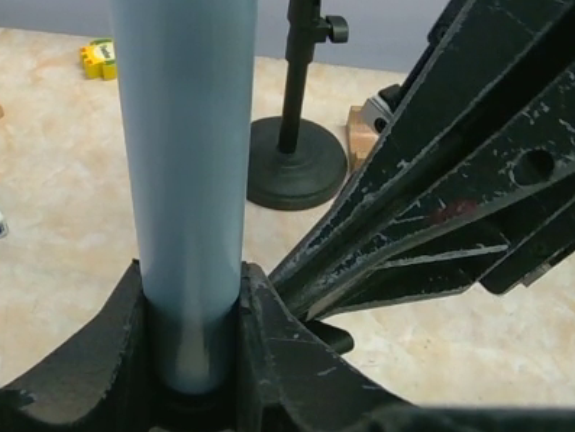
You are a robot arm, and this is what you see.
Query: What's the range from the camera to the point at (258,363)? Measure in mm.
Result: Roughly 94 mm
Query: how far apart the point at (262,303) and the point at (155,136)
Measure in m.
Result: Roughly 0.043 m
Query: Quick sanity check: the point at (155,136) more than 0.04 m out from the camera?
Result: Yes
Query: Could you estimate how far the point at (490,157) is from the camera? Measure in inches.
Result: Roughly 6.2 in
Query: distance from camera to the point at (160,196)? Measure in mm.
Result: Roughly 92 mm
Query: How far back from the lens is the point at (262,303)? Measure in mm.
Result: Roughly 116 mm
